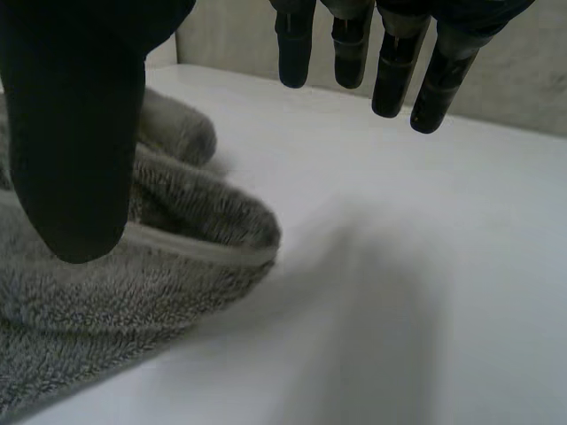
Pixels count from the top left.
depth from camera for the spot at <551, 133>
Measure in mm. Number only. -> 511
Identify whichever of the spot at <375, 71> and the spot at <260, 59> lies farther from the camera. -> spot at <260, 59>
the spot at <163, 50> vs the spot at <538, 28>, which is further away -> spot at <163, 50>
